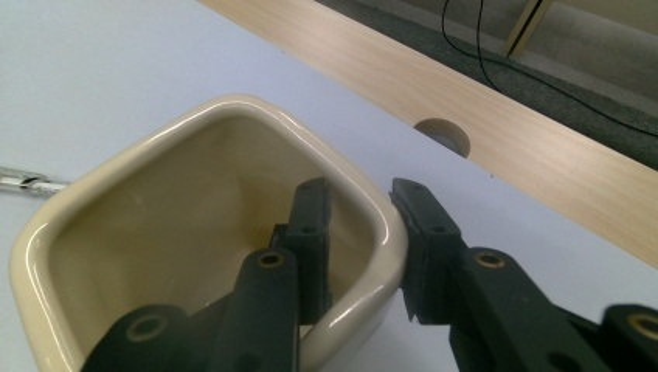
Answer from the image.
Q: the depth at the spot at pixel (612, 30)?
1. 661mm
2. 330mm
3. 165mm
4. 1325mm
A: 4.
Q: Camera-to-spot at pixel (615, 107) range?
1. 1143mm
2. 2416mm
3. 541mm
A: 1.
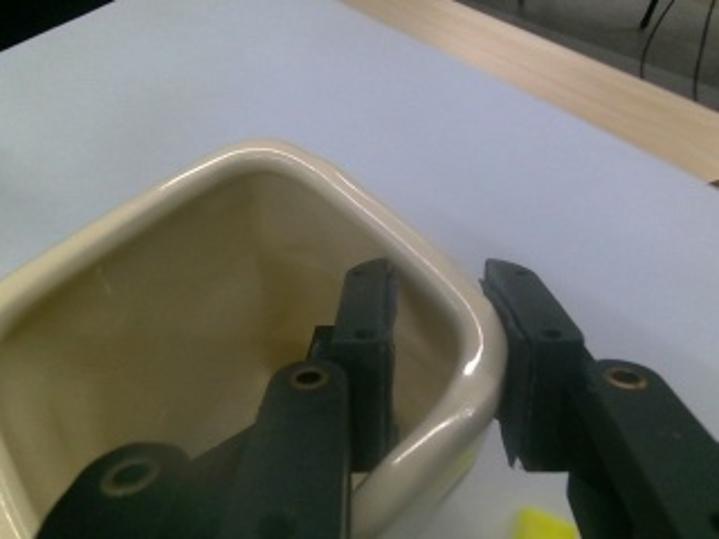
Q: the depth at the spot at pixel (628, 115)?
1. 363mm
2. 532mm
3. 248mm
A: 1.
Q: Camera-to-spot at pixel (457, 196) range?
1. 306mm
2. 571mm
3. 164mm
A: 1.
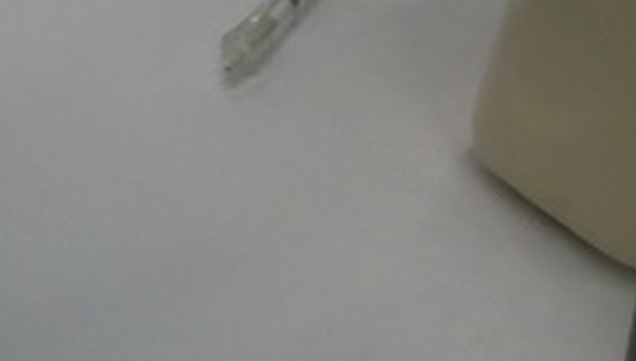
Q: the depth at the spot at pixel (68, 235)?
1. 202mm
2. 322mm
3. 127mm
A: 1.
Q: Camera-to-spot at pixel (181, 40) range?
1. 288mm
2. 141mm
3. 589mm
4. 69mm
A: 1.
